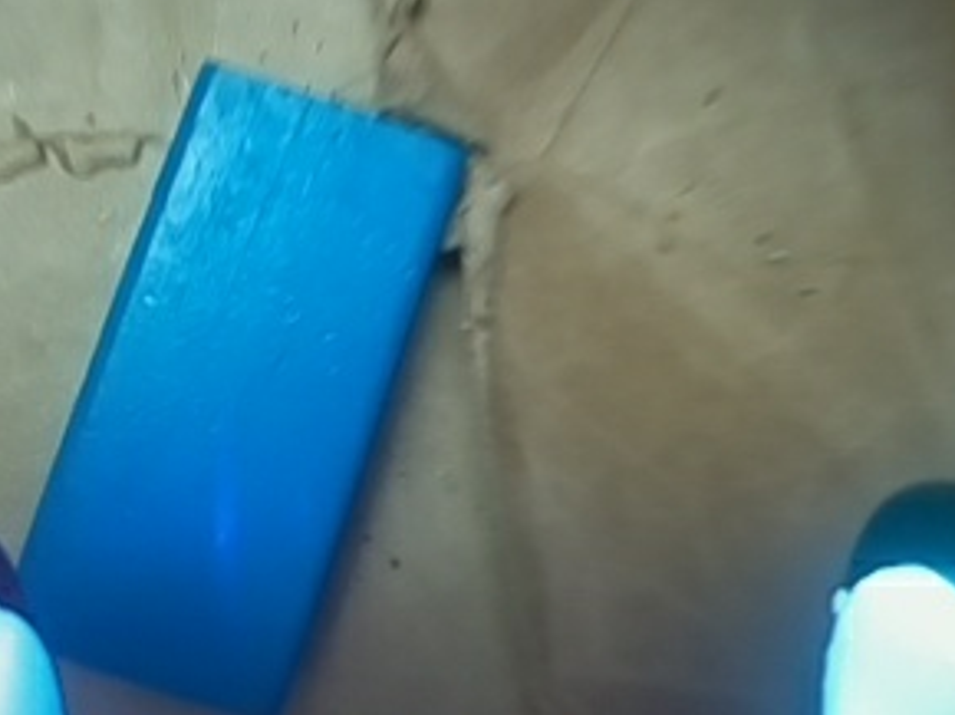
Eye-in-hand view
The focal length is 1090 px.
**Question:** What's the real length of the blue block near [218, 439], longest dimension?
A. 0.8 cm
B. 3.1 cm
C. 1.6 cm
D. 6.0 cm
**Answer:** D

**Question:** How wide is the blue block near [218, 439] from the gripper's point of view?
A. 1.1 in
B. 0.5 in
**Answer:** A

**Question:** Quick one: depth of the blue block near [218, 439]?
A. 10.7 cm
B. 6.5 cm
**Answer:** A

